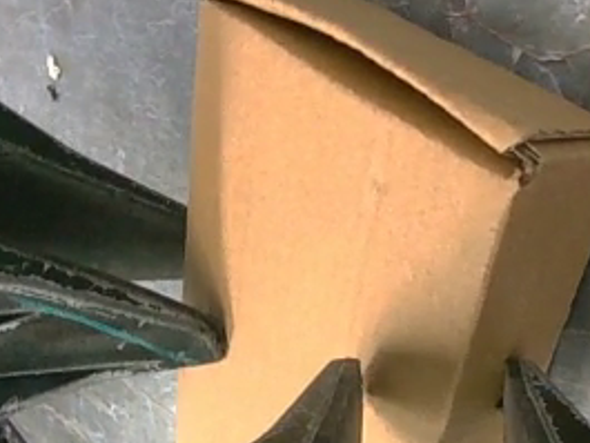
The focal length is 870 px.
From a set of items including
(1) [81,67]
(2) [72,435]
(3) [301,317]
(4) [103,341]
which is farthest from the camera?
(2) [72,435]

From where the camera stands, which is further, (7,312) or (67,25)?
(67,25)

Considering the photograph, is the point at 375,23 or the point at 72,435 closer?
the point at 375,23

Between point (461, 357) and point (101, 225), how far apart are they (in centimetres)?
9.9

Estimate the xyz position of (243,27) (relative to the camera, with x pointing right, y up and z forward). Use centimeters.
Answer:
(-0.9, 3.5, 16.2)

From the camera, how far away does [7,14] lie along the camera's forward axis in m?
0.340

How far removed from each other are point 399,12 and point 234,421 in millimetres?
95

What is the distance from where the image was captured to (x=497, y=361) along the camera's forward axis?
0.451 ft

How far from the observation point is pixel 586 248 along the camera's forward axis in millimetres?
137

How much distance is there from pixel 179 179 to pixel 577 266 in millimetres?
144

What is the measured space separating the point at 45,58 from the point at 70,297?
161 mm

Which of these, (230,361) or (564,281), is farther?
(230,361)

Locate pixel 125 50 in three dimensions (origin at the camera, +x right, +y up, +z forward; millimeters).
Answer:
(-48, 49, 268)

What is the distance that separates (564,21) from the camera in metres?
0.139

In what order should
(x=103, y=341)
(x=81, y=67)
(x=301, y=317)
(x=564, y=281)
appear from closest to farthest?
(x=564, y=281) → (x=301, y=317) → (x=103, y=341) → (x=81, y=67)

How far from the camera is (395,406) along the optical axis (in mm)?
147

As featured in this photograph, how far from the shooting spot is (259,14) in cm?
16.4

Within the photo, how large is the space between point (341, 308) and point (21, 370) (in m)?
0.084

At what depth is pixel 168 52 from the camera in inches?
9.77

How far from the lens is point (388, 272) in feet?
0.465

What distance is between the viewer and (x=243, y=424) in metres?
0.193

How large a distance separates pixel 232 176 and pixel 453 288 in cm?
6.0

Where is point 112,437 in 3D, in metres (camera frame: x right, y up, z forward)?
(-0.068, -0.082, 0.341)
